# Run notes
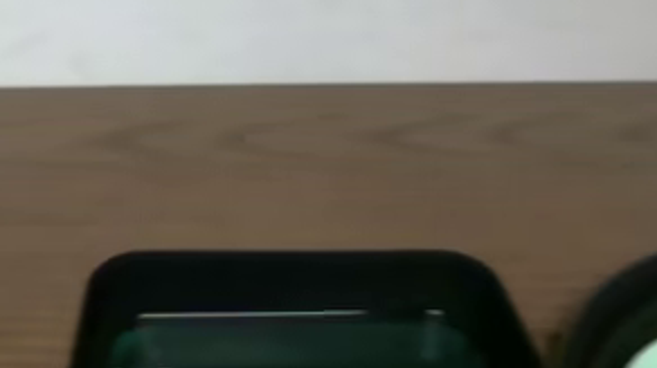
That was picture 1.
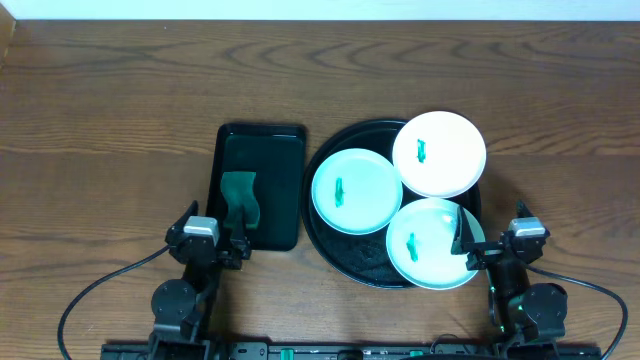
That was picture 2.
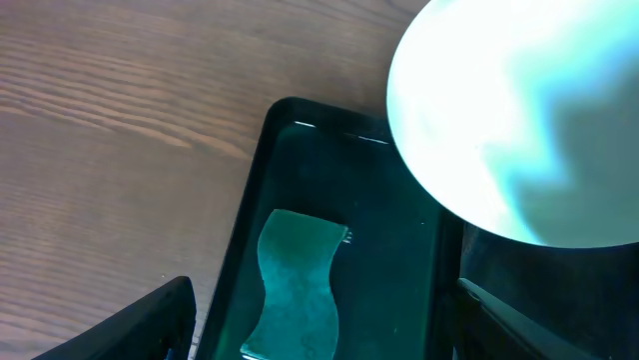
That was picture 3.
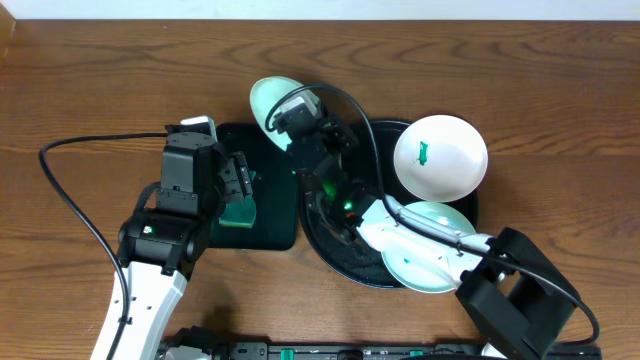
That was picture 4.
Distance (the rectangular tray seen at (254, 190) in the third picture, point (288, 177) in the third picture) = 4 centimeters.
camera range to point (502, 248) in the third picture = 31 centimeters.
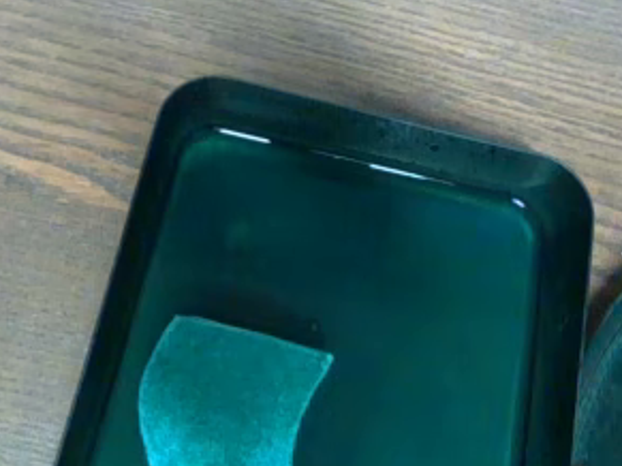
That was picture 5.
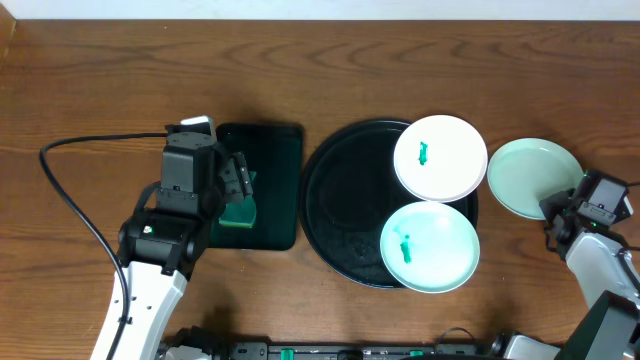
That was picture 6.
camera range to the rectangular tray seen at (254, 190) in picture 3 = 30 centimeters.
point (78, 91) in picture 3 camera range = 32 centimeters.
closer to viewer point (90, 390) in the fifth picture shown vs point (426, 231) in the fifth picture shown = Point (90, 390) in the fifth picture shown.
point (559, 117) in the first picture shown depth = 60 centimeters.
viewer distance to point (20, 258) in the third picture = 27 centimeters.
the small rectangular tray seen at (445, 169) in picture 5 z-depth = 33 centimeters.
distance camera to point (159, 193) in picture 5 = 31 centimeters.
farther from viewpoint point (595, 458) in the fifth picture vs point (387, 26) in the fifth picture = Point (387, 26) in the fifth picture.
